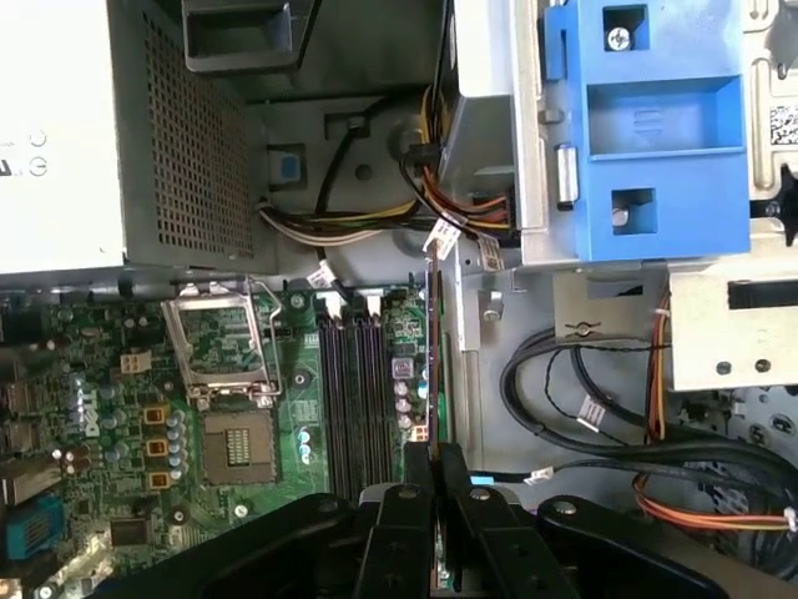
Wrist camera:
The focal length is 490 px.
For a two-finger grasp, how wide is the CPU socket at (237, 443), in centimetres? Roughly is fine.
Answer: 4
What is the depth value of the green motherboard at (112, 374), in centimetres? Roughly is fine.
Answer: 27
